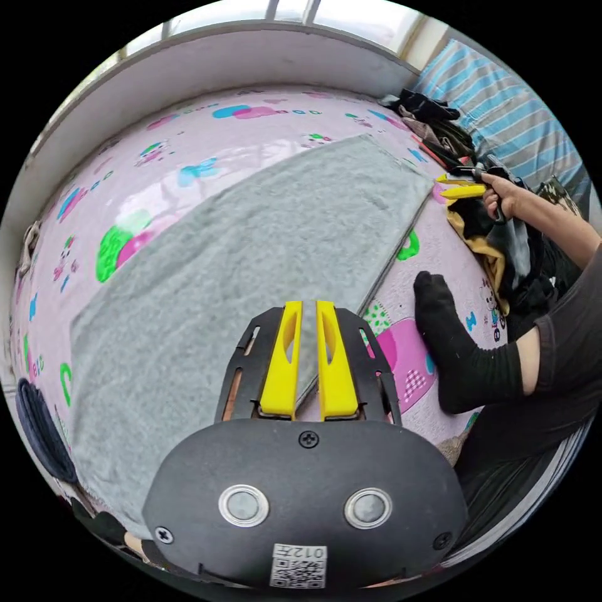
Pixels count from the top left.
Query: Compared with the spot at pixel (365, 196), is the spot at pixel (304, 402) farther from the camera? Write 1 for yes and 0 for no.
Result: 0
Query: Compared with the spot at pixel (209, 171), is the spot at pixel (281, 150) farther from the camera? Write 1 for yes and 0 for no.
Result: 1
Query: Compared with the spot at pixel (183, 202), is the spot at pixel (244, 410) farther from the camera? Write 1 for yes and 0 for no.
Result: 0
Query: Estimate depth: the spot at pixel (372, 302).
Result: Around 21.1 centimeters.
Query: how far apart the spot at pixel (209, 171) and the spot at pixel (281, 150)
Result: Around 14.3 centimeters.
